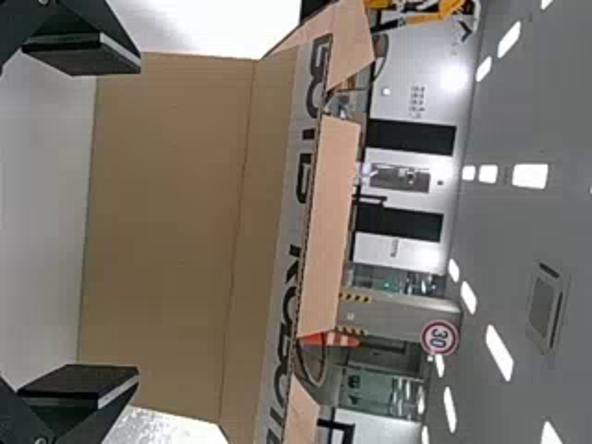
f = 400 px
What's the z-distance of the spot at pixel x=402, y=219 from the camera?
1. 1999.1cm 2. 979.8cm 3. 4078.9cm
2
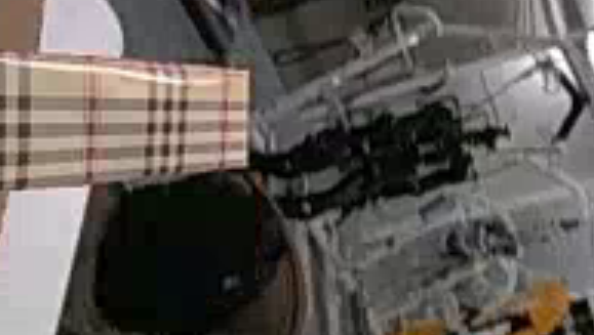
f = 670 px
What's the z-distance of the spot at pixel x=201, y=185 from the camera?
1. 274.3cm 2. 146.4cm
2
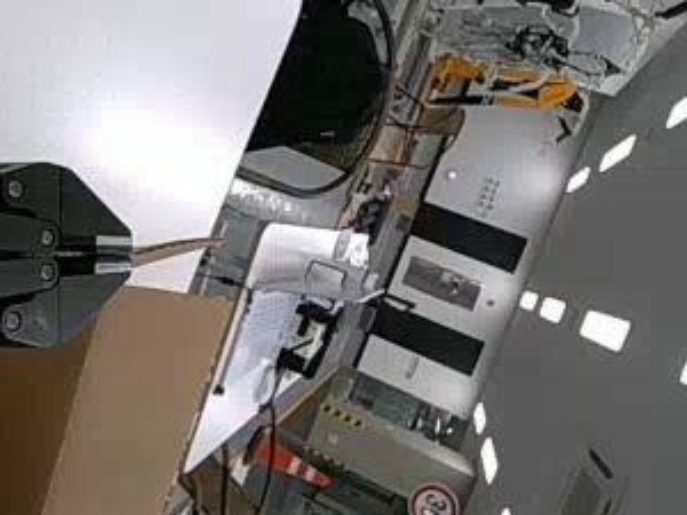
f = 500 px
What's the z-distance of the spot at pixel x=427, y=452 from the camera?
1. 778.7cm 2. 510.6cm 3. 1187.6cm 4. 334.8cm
1
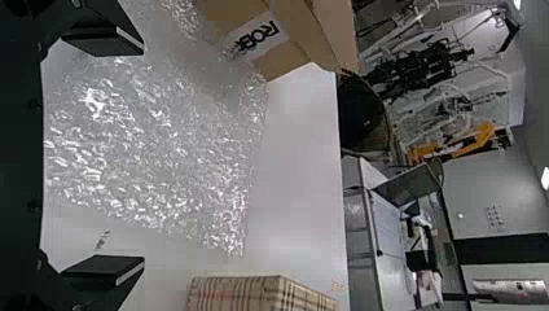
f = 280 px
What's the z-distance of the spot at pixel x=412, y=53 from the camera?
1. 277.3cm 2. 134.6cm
1
